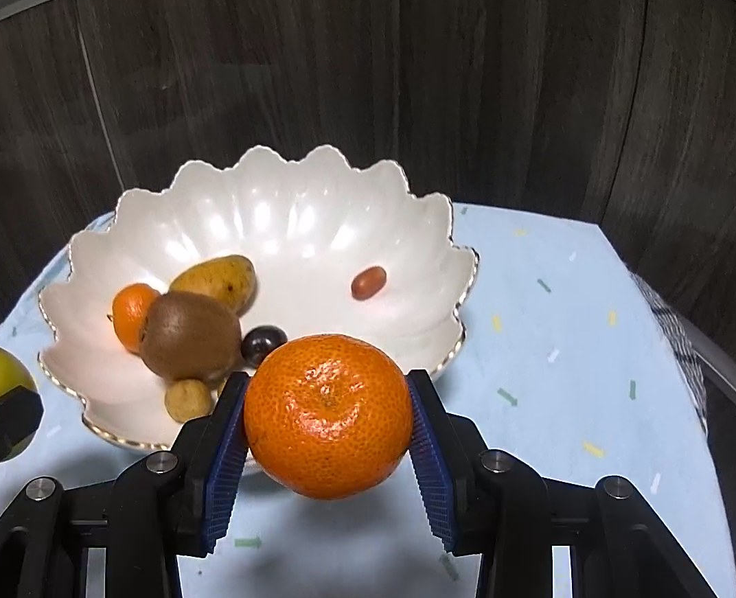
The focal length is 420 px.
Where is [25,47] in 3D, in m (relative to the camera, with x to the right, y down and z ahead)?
(-0.375, -0.277, 0.291)

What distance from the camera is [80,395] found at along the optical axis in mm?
180

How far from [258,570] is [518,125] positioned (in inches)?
19.43

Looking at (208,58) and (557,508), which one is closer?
(557,508)

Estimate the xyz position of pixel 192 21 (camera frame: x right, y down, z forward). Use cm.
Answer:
(-20.2, -32.9, 39.2)

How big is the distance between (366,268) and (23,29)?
46.3cm

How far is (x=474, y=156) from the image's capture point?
21.29 inches

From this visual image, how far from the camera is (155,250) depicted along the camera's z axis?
1.023 ft

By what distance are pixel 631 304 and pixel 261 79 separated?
1.630 feet

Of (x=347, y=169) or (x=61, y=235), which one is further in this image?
(x=61, y=235)

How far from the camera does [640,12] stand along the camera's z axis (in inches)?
9.94

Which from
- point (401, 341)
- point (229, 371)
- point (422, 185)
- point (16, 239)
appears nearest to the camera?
point (229, 371)

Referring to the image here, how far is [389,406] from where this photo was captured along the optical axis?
9.8cm

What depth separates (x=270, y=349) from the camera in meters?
0.247

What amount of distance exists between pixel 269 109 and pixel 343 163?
260 millimetres

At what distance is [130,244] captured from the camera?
297 millimetres

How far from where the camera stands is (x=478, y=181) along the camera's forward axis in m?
0.551

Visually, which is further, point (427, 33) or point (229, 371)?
point (427, 33)

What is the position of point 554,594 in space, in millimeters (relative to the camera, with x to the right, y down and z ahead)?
(97, 149, 160)

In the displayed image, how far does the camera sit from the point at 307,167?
0.346 metres

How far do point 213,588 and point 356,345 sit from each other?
162 mm

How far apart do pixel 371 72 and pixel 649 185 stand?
42.4cm

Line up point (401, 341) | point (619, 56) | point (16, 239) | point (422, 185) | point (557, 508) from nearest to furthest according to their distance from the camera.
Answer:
point (557, 508), point (401, 341), point (619, 56), point (16, 239), point (422, 185)
